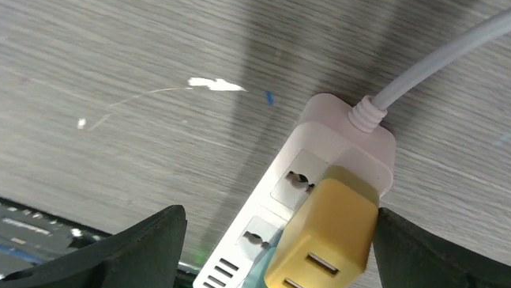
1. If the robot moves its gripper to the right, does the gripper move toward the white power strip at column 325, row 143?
Yes
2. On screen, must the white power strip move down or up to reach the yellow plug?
down
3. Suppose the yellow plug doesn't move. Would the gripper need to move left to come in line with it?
No
